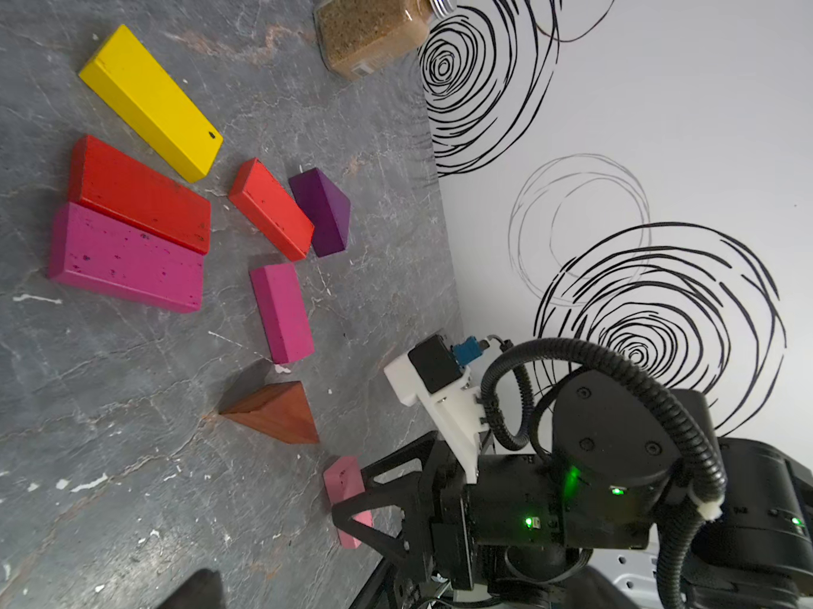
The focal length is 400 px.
[INFO] the rectangle at (121, 72) forward distance from tips along the approach axis (inches): 6.2
[INFO] approach-axis distance from the fingertips to the magenta brick at (106, 257) (inches): 4.2
[INFO] fingertip-to-rectangle at (121, 72) lateral offset (inches; count right as positive): -4.9
[INFO] the magenta brick at (106, 257) left or right of hand: left
